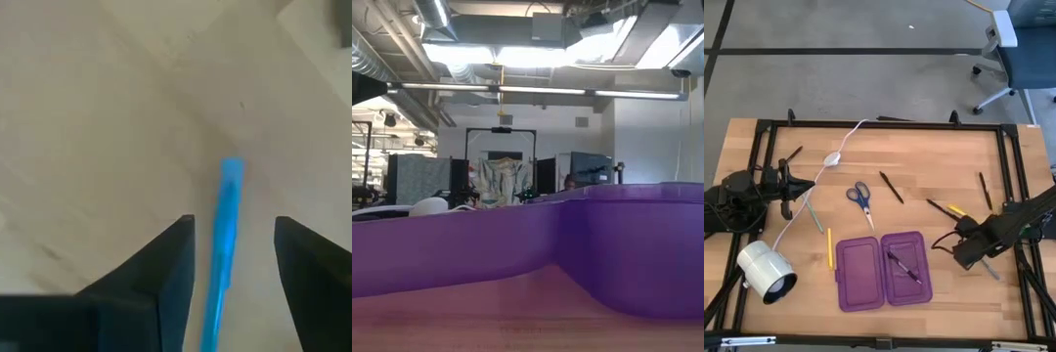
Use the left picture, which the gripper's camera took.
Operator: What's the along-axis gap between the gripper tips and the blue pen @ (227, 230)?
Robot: That'd be 2.9 centimetres.
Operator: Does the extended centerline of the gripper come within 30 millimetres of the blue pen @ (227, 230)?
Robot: yes
